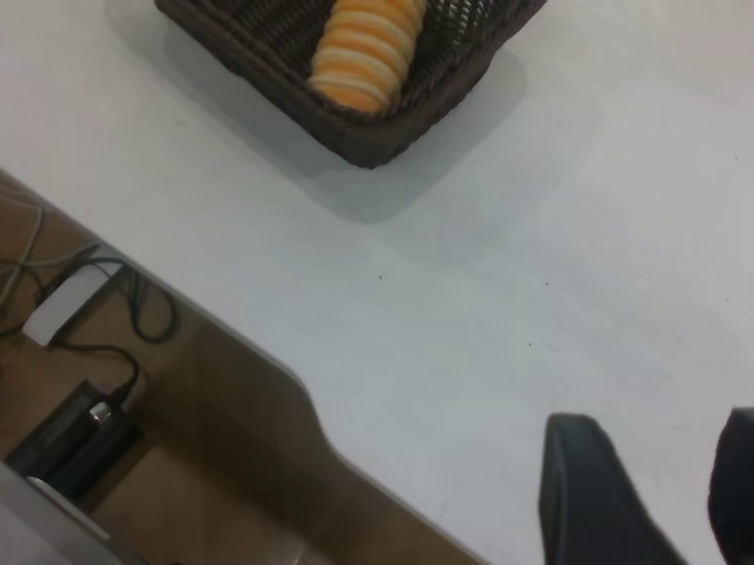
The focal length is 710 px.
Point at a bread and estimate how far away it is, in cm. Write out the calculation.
Position in the image: (363, 53)
Opposite edges: (323, 34), (412, 62)
Size in the image = sqrt((412 - 323)^2 + (62 - 34)^2) = 93 px
Physical size: about 6.3 cm
Distance from the camera = focal length * physical size / size in the image = 710 * 6.3 / 93 = 48.1 cm
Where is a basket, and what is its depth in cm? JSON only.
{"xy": [390, 125], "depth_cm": 42.2}
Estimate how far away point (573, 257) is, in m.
0.48
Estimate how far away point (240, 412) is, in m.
1.26
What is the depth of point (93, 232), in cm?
47.7
